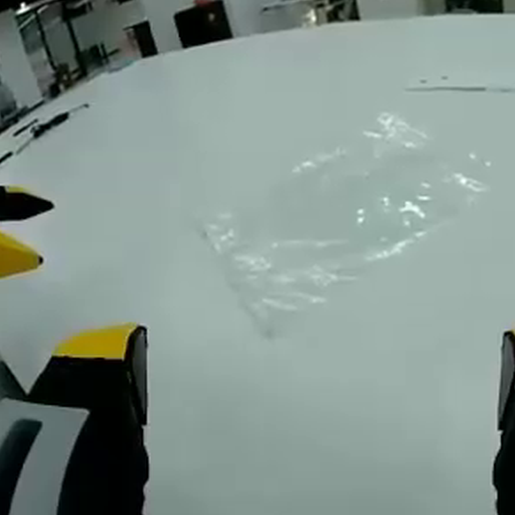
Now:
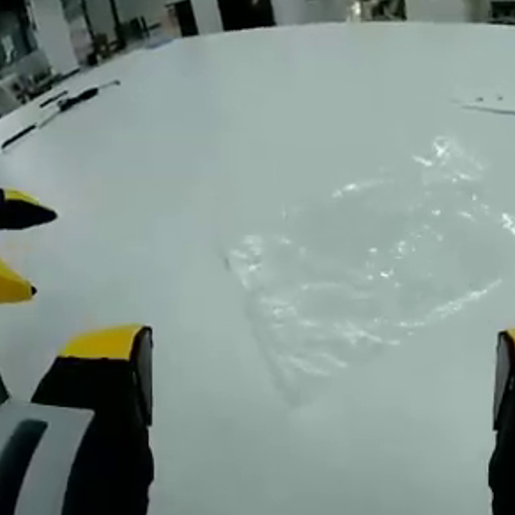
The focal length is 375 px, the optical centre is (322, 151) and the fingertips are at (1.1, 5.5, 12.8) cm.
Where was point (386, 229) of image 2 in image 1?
[343, 192]
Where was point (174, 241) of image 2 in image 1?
[155, 226]
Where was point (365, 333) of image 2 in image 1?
[331, 274]
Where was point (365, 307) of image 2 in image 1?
[328, 253]
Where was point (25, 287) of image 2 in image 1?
[34, 257]
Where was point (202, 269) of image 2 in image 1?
[182, 244]
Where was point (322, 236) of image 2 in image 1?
[287, 205]
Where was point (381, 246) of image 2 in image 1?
[339, 206]
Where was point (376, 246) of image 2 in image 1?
[335, 207]
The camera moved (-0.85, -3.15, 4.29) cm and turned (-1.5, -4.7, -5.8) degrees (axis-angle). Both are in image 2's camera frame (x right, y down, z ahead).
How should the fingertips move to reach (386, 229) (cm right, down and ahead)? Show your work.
Match in image 1: (343, 192)
Lens distortion: small
With the camera's turn undone = (343, 192) rotated by (1.5, 4.7, 5.8) degrees = (370, 186)
Parallax in y = 186 - 229 = -43 px
Pixels from centre = 186 - 151 = 35 px
Depth = (focal length × move down - pixels from centre × move ahead) / parallax = (375 × (-3.15) - 35 × 4.29) / (-43) = (-1181.25 - 150.15) / (-43) = -1331.4 / (-43) = 31.0 cm
Right of the camera ≈ 5.4 cm
Down from the camera ≈ 6.6 cm
Offset = (right, down, depth) - fingertips = (5.4, 6.6, 31.0) - (1.1, 5.5, 12.8) = (4.3, 1.1, 18.2) cm
If I closed now, would that point be between the fingertips? no
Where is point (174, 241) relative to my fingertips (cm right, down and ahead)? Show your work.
Match in image 1: (155, 226)
Lens distortion: large, but it has little effect on this depth
With the camera's turn undone = (155, 226) rotated by (1.5, 4.7, 5.8) degrees = (185, 199)
Parallax in y = 199 - 241 = -42 px
Pixels from centre = 199 - 151 = 48 px
Depth = (focal length × move down - pixels from centre × move ahead) / parallax = (375 × (-3.15) - 48 × 4.29) / (-42) = (-1181.25 - 205.92) / (-42) = -1387.17 / (-42) = 33.0 cm
Right of the camera ≈ -14.1 cm
Down from the camera ≈ 8.6 cm
Offset = (right, down, depth) - fingertips = (-14.1, 8.6, 33.0) - (1.1, 5.5, 12.8) = (-15.2, 3.1, 20.2) cm
If I closed now, would that point be between the fingertips? no
